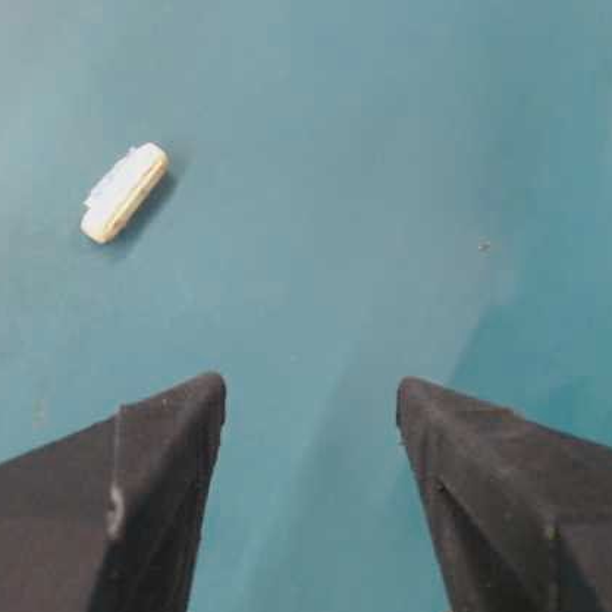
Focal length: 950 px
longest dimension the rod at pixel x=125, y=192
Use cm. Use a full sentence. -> The real-world length of the rod at pixel x=125, y=192 comes to approximately 2.6 cm.
